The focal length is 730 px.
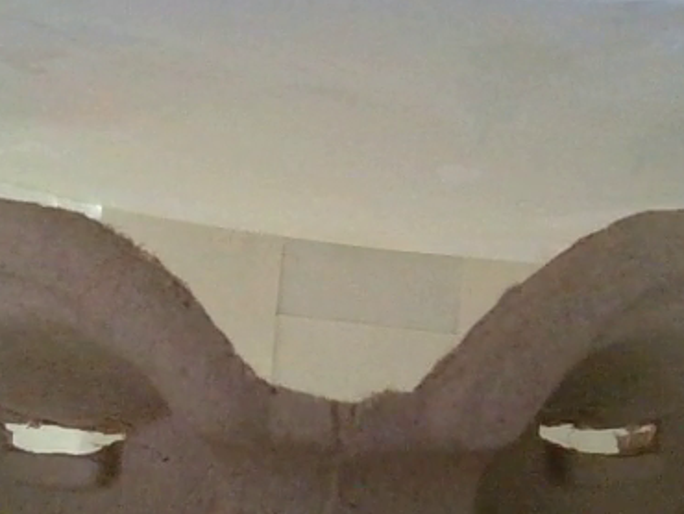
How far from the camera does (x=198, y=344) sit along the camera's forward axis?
0.215ft

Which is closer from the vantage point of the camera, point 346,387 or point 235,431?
point 235,431

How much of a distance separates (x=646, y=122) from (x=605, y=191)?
0.028 m

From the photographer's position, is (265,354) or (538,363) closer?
(538,363)

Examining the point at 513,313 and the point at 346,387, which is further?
the point at 346,387

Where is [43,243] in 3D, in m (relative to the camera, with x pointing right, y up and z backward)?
(-0.028, 0.001, -0.067)

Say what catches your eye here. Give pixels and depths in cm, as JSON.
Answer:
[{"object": "brown pulp cup carrier", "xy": [339, 483], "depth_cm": 6.5}]

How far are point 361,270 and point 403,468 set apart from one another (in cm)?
19.7

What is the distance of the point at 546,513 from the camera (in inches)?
4.07

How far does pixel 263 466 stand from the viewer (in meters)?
0.066

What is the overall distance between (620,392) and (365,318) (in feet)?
0.550

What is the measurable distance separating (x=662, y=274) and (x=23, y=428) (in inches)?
3.54

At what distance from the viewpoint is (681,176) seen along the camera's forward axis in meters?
0.260

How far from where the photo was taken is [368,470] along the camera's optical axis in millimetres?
66

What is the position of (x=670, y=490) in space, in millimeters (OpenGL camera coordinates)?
(51, -36, -111)

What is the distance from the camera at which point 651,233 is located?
7.0 cm

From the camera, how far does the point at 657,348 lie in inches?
3.48

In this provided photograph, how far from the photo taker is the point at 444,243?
26.1cm
